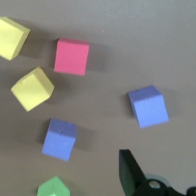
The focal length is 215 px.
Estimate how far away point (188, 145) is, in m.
0.507
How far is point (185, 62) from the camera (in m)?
0.455
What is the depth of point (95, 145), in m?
0.523
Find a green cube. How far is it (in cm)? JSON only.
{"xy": [53, 192], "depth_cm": 50.8}
